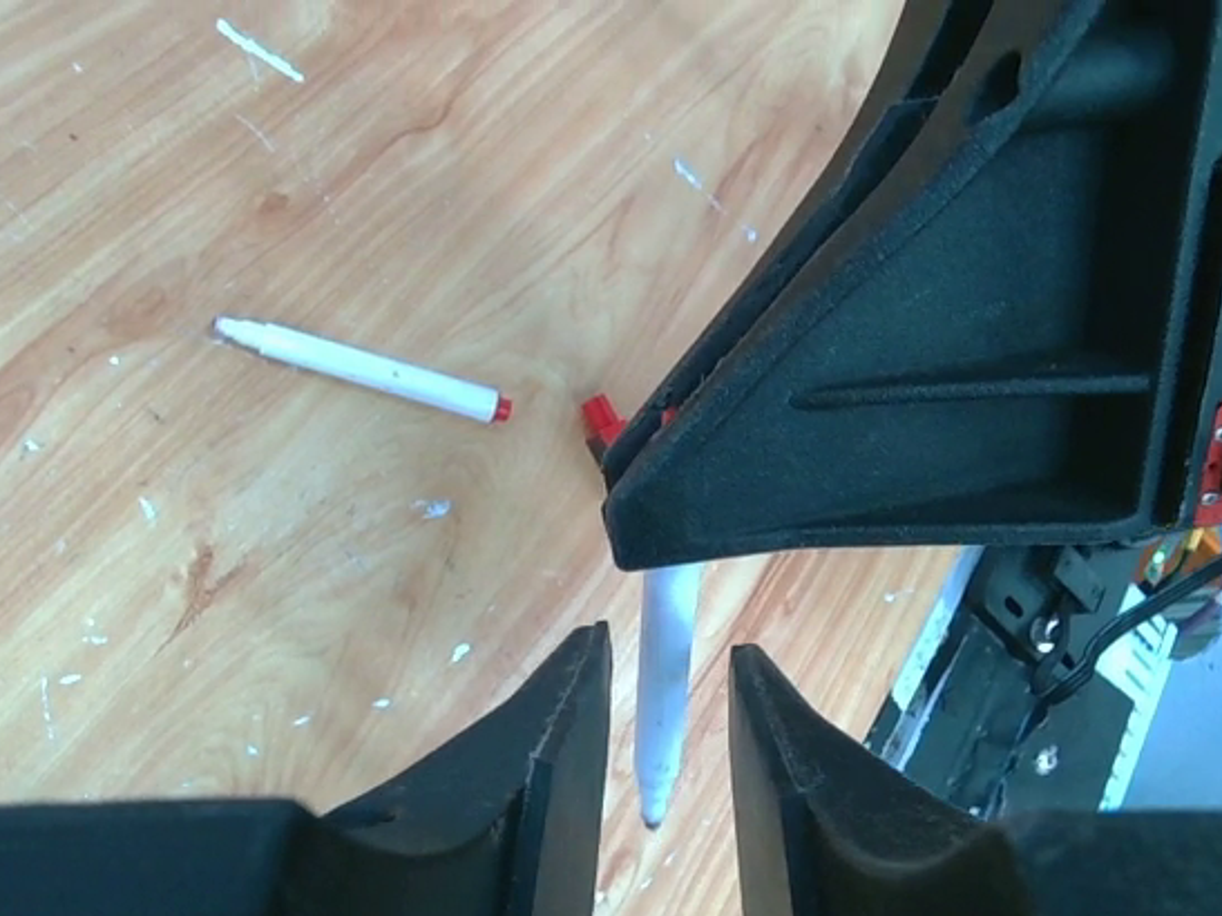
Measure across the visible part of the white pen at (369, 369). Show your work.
Actual size ≈ 8.3 cm
Endpoints: (215, 324), (510, 411)
Size in pixels = √((510 − 215)² + (411 − 324)²) = 308 px
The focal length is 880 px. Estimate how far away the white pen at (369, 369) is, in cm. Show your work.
Distance = focal length × actual size ÷ size in pixels = 880 × 8.3 ÷ 308 = 23.7 cm
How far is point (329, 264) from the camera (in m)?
0.255
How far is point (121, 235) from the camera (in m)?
0.231
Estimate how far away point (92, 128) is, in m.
0.232
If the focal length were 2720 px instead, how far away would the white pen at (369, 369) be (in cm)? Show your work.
Distance = focal length × actual size ÷ size in pixels = 2720 × 8.3 ÷ 308 = 73.3 cm
